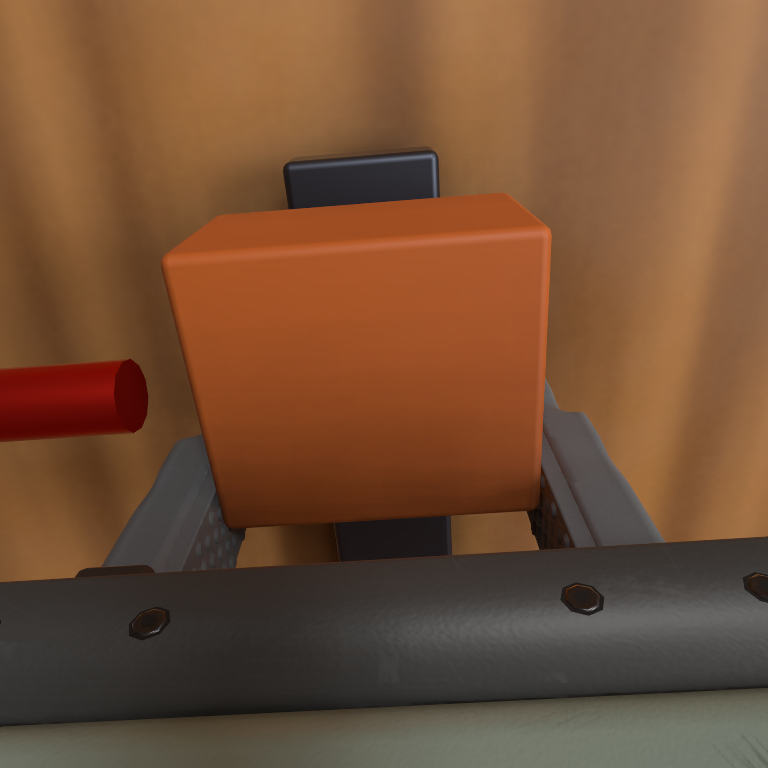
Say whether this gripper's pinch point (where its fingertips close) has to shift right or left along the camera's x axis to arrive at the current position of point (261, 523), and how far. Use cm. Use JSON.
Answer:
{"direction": "left", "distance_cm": 2.3}

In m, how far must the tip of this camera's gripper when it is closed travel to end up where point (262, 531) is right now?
0.072

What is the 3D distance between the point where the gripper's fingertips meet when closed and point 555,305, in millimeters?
56

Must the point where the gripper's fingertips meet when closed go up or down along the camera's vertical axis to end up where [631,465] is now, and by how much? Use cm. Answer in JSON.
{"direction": "down", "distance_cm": 2.1}

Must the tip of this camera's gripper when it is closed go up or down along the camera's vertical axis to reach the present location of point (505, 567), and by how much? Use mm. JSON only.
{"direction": "down", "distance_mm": 17}

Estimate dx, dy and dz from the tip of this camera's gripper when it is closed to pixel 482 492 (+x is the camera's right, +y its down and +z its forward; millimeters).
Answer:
(19, 15, -52)

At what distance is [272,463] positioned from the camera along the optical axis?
10.9cm

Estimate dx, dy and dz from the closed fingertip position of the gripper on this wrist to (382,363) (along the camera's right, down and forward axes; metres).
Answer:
(0.000, -0.009, -0.064)

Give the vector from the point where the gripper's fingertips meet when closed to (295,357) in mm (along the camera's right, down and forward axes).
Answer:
(-14, -10, -64)

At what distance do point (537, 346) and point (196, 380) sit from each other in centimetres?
5.8

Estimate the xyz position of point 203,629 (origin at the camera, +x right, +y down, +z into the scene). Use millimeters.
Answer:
(-21, 28, 68)

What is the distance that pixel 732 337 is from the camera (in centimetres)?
17.1

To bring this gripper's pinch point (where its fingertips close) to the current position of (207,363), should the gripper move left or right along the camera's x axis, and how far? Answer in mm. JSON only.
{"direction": "left", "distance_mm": 29}

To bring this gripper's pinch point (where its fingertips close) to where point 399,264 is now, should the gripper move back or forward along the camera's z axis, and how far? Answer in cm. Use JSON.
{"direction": "back", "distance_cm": 7.1}

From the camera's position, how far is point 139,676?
63 millimetres

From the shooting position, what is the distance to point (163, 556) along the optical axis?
0.098m

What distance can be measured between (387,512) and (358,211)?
0.058m

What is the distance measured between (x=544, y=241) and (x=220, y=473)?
7.0 cm

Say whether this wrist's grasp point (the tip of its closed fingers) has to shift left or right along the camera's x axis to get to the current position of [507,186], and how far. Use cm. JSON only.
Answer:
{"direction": "right", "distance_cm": 3.2}

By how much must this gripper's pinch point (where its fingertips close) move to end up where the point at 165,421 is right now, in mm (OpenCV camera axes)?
(-67, 6, 20)
